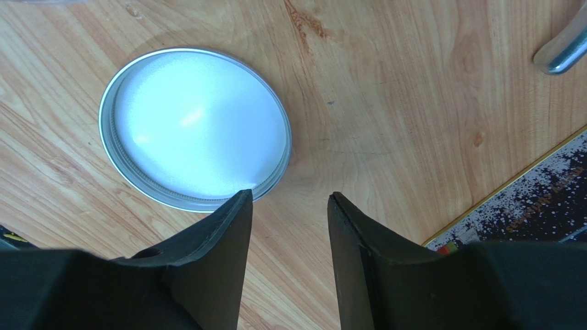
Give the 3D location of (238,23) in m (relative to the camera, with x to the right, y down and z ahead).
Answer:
(-0.021, -0.057, 0.119)

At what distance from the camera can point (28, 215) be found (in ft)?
0.550

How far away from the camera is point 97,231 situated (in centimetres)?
17.8

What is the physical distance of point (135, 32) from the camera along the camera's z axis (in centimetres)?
11.8

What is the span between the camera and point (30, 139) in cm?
14.1

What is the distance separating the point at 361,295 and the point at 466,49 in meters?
0.118

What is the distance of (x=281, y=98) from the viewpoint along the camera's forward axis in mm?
139

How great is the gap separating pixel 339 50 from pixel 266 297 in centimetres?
18.8

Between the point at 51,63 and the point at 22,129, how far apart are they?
4.0cm

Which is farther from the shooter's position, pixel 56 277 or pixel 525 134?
pixel 525 134

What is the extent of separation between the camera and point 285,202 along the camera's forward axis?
176 millimetres

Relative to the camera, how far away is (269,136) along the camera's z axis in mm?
146

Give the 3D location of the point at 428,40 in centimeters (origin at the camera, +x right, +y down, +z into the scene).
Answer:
(6.1, -5.4, 12.8)

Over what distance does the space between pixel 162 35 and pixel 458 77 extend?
0.439 feet

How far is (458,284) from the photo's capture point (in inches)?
1.53

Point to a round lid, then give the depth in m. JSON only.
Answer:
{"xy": [196, 124], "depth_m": 0.141}

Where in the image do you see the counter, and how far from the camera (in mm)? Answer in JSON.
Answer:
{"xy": [386, 103], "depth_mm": 144}

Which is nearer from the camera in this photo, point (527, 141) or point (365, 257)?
point (365, 257)
